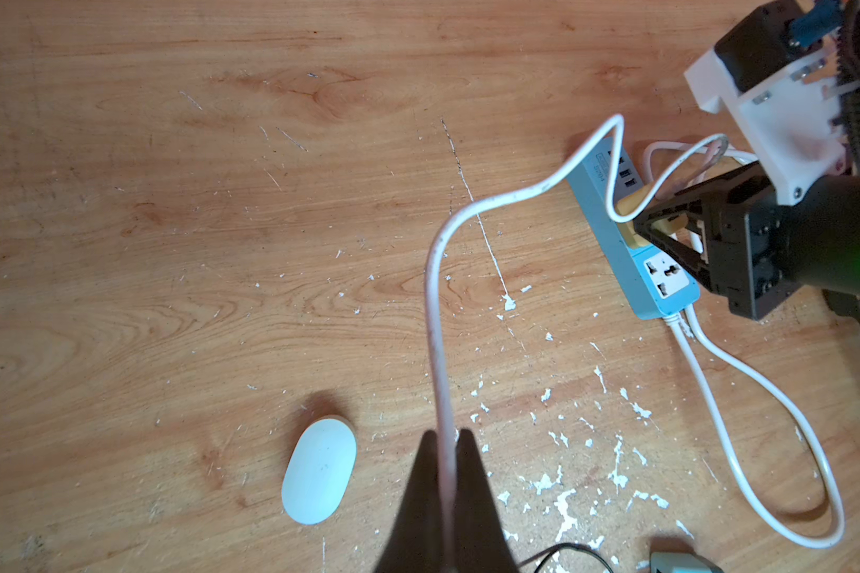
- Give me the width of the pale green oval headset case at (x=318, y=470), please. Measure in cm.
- 4.1 centimetres
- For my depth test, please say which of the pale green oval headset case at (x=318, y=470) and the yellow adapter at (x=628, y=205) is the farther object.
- the yellow adapter
